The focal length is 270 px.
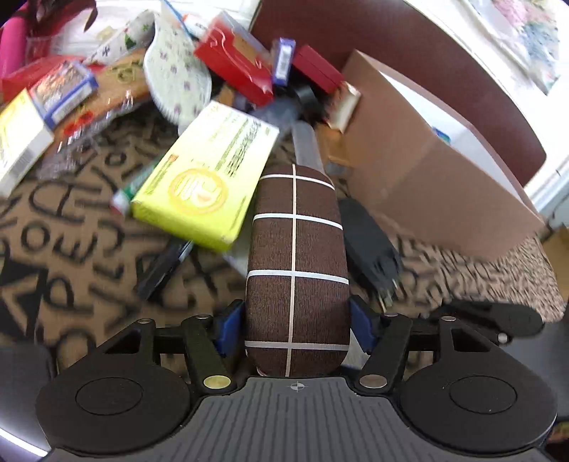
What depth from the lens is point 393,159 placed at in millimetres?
225

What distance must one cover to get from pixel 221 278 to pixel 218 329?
0.071 meters

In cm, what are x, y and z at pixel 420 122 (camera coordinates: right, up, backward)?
(10.7, 10.1, -19.2)

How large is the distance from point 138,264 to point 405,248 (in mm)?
240

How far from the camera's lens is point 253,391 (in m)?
0.057

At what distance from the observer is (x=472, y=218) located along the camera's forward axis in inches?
9.54

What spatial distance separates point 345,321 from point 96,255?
0.499 feet

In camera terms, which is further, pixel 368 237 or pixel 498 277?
pixel 498 277

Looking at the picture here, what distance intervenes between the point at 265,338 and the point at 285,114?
246 mm

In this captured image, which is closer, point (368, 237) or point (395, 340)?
point (395, 340)

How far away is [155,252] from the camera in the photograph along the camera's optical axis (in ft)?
0.499

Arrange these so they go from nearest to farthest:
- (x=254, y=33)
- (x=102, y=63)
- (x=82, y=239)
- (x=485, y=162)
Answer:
(x=82, y=239) → (x=102, y=63) → (x=254, y=33) → (x=485, y=162)

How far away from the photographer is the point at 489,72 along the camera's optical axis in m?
0.353

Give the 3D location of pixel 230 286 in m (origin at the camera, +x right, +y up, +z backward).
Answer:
(-0.040, -0.028, -0.164)

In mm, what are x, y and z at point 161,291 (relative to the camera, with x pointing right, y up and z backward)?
(-78, -29, -140)

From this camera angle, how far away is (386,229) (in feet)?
0.815

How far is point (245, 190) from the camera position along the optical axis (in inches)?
6.75

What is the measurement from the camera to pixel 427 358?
0.612 feet

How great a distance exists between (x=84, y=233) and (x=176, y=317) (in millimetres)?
85

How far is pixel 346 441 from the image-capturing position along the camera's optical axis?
0.134 ft

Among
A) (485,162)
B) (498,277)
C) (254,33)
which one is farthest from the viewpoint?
(485,162)

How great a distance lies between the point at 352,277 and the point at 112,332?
179 millimetres

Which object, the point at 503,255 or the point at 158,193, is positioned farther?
the point at 503,255
